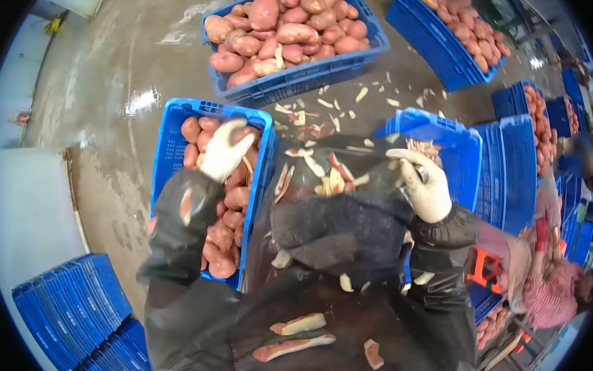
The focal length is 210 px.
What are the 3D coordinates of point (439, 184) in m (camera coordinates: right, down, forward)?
(0.198, 0.000, 0.236)

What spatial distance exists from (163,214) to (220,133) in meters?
0.192

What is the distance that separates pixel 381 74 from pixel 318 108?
13.90 inches

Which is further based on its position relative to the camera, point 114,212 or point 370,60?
point 114,212

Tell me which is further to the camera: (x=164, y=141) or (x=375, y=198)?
(x=164, y=141)

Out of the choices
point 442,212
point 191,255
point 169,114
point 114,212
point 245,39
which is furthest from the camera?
point 114,212

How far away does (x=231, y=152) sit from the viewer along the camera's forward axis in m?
0.367

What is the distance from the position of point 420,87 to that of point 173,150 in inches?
43.94

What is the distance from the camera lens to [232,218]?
699 mm

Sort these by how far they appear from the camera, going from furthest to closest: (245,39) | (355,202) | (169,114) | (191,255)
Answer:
(169,114) > (245,39) > (355,202) > (191,255)

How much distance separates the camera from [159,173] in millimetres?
614

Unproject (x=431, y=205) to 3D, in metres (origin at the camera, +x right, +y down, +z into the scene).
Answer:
(0.185, 0.028, 0.240)

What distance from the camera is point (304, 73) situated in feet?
1.933

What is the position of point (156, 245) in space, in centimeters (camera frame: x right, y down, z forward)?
(-23.6, 10.1, 27.8)

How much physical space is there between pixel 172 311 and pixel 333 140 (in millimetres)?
449

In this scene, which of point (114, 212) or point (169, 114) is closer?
point (169, 114)

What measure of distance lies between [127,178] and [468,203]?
5.484 feet

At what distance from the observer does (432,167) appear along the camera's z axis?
0.792 ft

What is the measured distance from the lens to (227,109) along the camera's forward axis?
0.545 metres

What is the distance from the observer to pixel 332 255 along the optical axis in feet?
1.366

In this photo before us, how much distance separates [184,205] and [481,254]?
1323mm

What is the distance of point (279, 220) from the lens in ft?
1.376

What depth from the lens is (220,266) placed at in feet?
1.863
